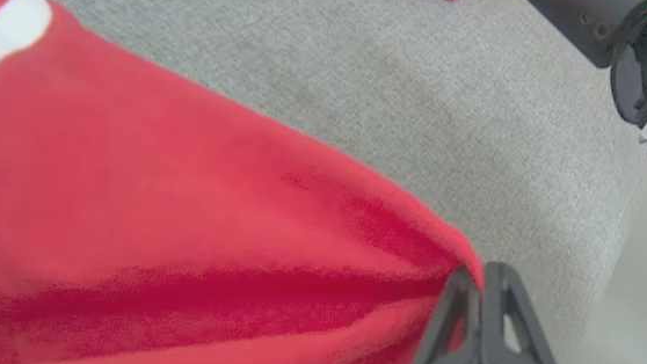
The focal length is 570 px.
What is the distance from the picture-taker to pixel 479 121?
0.32 meters

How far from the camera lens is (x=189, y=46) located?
0.27 metres

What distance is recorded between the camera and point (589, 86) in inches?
14.71

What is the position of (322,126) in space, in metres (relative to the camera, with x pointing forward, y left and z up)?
(0.273, 0.000, 0.025)

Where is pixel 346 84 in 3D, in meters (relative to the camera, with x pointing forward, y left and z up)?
(0.294, -0.012, 0.049)

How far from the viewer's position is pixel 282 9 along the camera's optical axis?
0.31 meters

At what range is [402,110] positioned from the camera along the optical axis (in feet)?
0.98

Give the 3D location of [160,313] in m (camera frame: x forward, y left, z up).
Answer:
(0.156, 0.040, -0.034)

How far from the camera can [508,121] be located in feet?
1.07

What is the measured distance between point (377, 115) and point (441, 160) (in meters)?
0.04

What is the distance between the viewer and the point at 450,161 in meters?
0.29

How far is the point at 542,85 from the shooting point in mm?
357

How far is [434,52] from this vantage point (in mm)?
333

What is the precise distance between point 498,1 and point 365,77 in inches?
5.91
